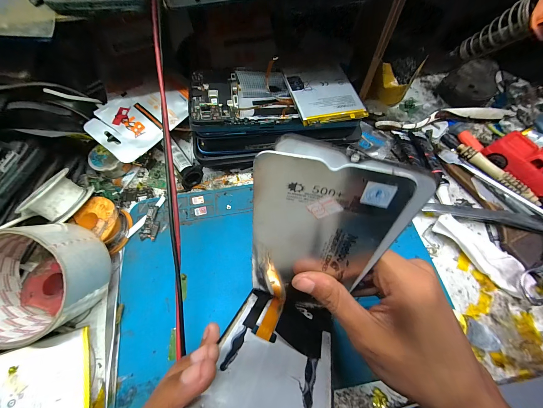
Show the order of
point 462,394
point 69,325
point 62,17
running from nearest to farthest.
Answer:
point 462,394 → point 62,17 → point 69,325

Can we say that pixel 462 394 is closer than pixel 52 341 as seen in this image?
Yes

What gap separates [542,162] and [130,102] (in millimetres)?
441

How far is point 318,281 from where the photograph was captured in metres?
0.151

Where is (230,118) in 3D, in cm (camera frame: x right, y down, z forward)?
(-3.6, -7.5, 20.8)

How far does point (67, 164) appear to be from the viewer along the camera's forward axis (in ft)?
0.873

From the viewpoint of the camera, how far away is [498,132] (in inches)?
11.77

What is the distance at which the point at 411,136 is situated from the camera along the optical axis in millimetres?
289

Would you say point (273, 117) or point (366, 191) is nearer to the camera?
point (366, 191)

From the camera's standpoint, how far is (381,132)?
0.987 ft

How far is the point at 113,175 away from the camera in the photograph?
0.886 feet

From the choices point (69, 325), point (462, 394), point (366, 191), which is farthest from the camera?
point (69, 325)

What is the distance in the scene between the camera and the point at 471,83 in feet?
1.036

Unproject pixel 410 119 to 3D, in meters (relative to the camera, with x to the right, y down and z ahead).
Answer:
(0.183, -0.111, 0.312)

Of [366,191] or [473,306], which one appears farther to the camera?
[473,306]

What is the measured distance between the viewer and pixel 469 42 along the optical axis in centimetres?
27.1

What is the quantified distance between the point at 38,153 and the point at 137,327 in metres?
0.198

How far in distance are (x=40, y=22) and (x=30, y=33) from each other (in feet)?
0.036

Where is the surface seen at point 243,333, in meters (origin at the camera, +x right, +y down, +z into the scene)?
(-0.019, 0.087, 0.158)

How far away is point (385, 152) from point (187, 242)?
25.2 centimetres

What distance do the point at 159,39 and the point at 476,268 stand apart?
0.342m

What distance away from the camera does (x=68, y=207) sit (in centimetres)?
21.8

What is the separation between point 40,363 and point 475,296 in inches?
14.50
